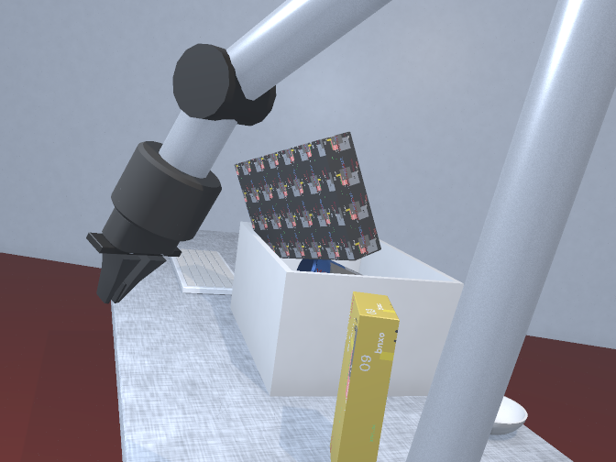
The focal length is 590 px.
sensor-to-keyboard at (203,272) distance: 131.3 cm
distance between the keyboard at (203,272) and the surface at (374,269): 41.0 cm
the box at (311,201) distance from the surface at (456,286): 24.7 cm
